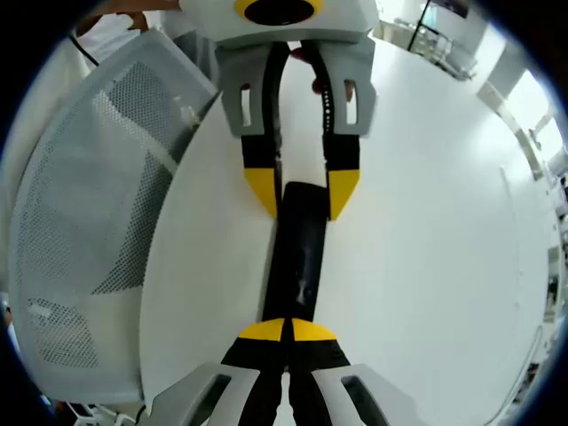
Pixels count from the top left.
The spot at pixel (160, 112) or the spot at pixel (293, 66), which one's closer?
The spot at pixel (160, 112)
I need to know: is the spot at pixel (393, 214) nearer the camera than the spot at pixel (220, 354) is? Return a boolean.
False
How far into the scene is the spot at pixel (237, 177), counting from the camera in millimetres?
165 mm
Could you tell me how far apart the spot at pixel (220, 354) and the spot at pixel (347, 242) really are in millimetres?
143 mm
